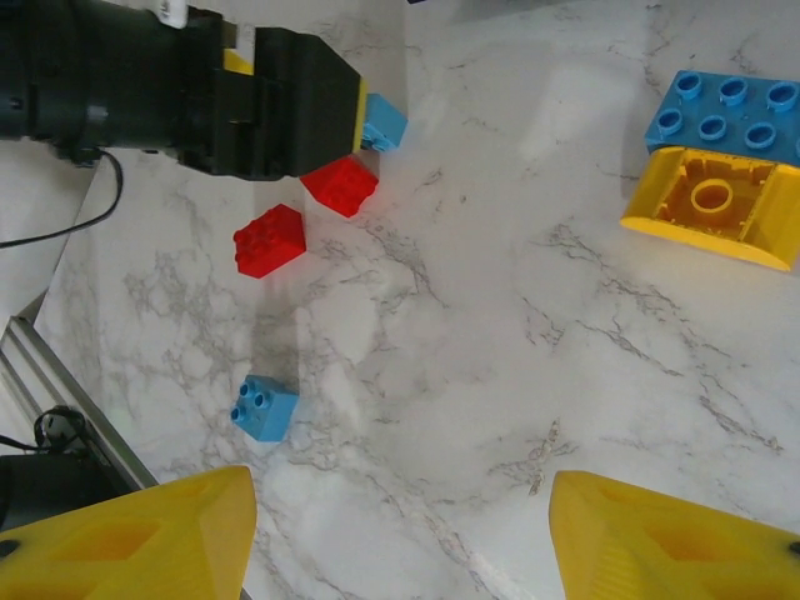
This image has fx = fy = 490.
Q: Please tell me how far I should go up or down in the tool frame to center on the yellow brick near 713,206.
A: Up 28 mm
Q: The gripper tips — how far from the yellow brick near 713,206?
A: 166 mm
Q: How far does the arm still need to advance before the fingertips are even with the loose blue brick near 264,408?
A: 171 mm
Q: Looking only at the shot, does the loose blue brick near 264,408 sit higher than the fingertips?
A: Yes
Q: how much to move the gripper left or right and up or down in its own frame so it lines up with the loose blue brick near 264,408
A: Left 84 mm, down 108 mm
